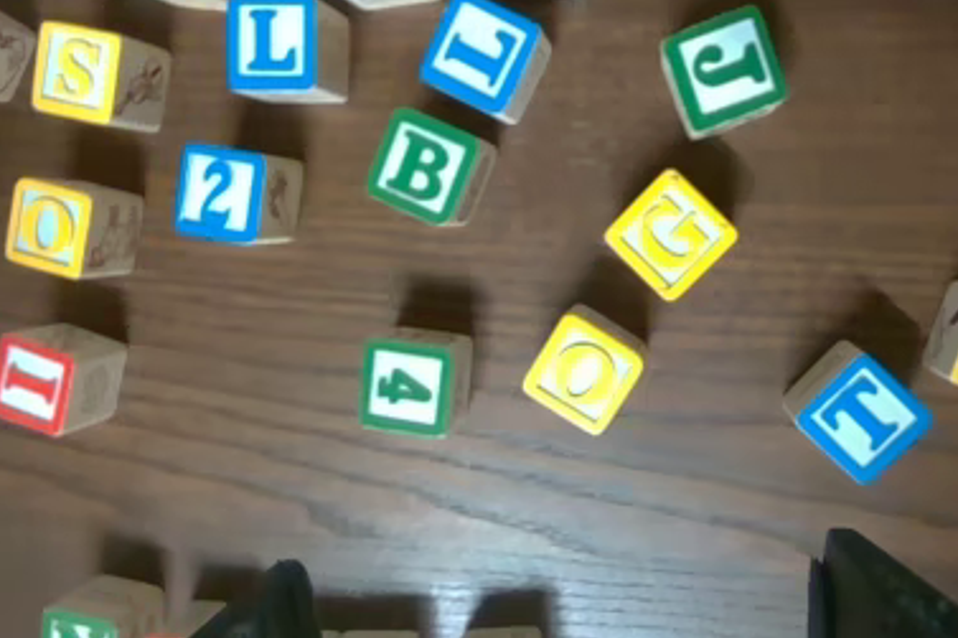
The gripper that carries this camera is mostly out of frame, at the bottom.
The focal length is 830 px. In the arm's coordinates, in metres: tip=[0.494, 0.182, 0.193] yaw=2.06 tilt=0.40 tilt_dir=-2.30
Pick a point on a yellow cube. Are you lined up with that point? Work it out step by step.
Yellow cube: pixel (583, 380)
Where the gripper would land: (621, 396)
Error right in the image ≈ -0.012 m
Error up in the image ≈ 0.005 m
Image right, in the arm's axes = (cos(yaw), sin(yaw)) = (cos(2.06), sin(2.06)) = (-0.470, 0.883)
Image up, in the arm's axes = (-sin(yaw), cos(yaw)) = (-0.883, -0.470)
Move = error right · image right + error up · image up = -0.012 · (-0.470, 0.883) + 0.005 · (-0.883, -0.470) = (0.001, -0.013) m
New position = tip + move = (0.494, 0.182) + (0.001, -0.013) = (0.495, 0.169) m
Distance to move = √(0.001² + (-0.013)²) = 0.013 m
Lined up (within 0.02 m)? 0.013 < 0.02, so yes
